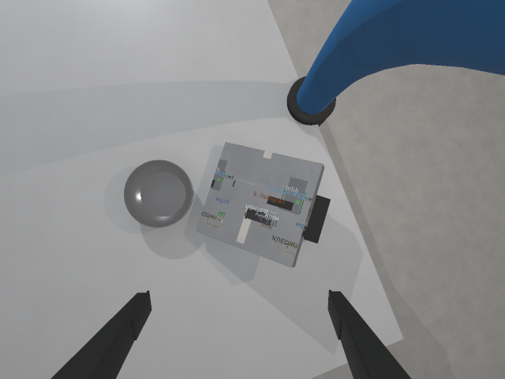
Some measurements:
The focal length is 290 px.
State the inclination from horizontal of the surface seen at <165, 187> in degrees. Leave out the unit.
0
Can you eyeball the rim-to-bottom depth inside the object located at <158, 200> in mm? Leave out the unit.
30
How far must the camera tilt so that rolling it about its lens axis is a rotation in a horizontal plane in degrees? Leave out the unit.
4
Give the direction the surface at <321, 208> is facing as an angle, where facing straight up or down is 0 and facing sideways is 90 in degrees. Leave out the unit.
0
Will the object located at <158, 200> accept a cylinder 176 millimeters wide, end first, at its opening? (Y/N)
N
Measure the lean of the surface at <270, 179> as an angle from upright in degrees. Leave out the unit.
67
